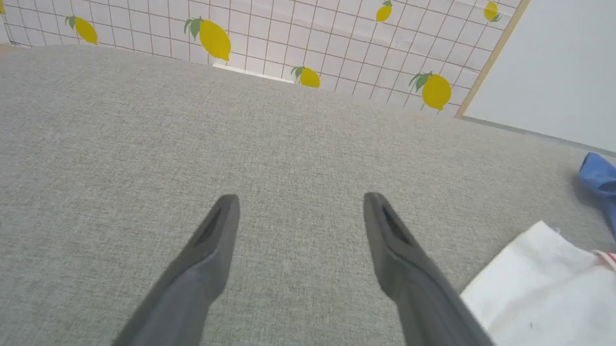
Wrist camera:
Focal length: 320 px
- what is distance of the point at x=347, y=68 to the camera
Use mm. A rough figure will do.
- roughly 800 millimeters
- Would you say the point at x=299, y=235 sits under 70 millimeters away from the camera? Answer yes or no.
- no
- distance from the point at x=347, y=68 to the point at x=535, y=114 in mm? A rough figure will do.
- roughly 690 millimeters
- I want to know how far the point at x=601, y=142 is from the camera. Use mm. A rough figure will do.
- roughly 1106 millimeters
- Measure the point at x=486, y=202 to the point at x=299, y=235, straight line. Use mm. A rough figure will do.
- roughly 146 millimeters
